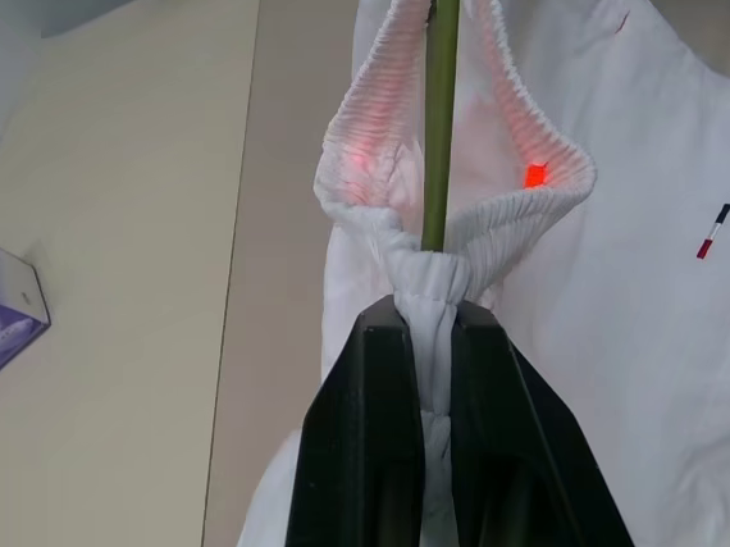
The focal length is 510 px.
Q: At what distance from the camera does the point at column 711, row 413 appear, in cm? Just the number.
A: 21.6
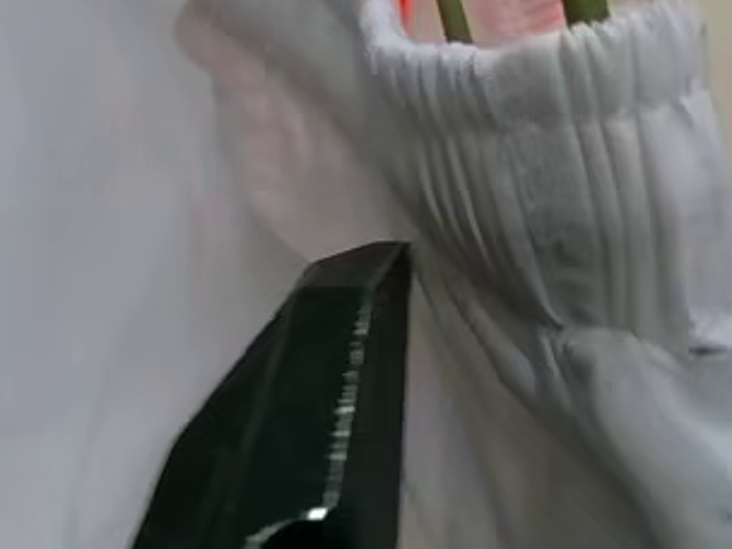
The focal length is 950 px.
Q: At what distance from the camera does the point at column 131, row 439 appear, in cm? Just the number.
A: 25.6
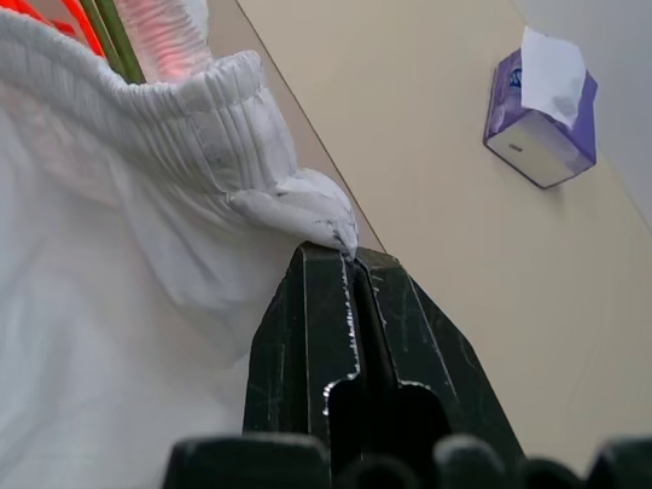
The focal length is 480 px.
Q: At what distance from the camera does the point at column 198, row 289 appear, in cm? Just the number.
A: 12.9
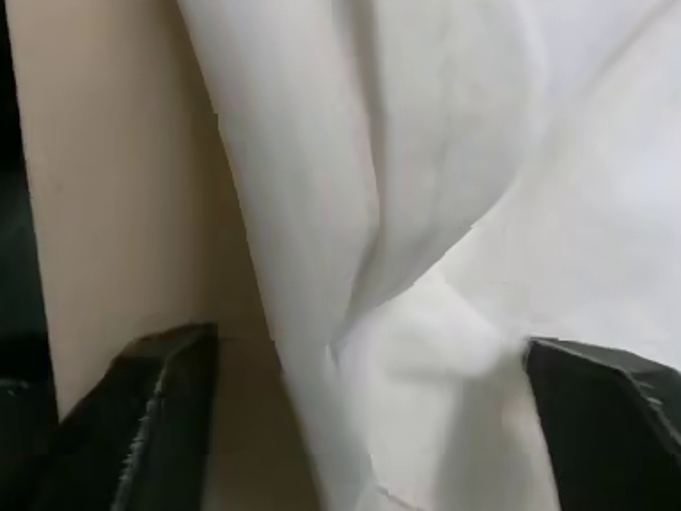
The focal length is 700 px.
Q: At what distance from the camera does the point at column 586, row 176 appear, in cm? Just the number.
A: 11.1
